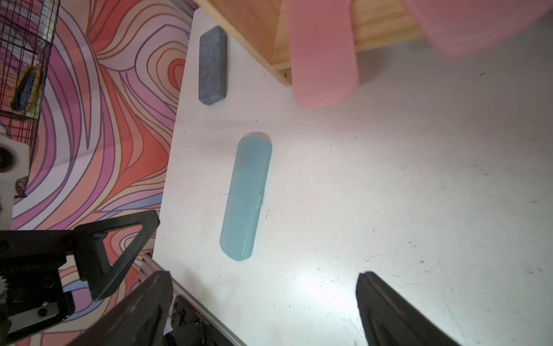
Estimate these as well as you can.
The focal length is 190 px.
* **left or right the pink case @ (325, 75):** Right.
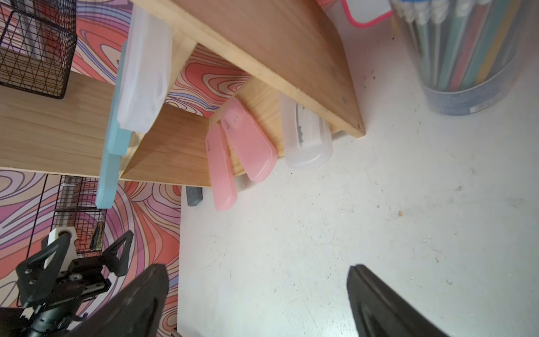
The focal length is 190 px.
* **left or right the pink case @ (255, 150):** Left.
